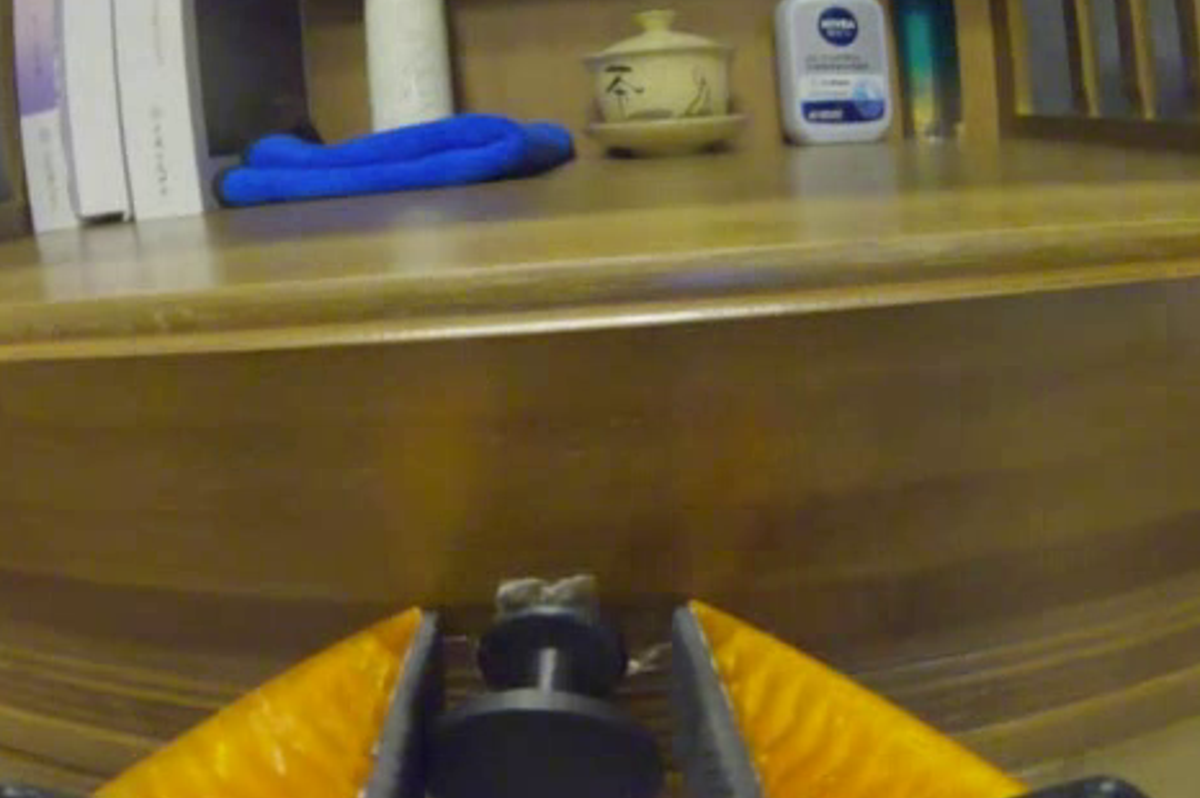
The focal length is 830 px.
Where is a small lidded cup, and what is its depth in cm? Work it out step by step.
Location: (660, 73)
Edges: (590, 83), (730, 83)
Size in pixels = 730 - 590 = 140 px
Actual size ≈ 7.0 cm
Distance = focal length × actual size / size in pixels = 830 × 7.0 / 140 = 41.5 cm
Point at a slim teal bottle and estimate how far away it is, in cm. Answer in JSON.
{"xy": [923, 32], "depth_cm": 42.7}
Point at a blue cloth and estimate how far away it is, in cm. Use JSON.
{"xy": [395, 158], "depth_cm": 34.4}
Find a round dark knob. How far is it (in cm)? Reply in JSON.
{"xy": [544, 747], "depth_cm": 10.8}
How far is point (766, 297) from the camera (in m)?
0.130
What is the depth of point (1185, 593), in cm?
13.5
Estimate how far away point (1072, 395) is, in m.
0.126
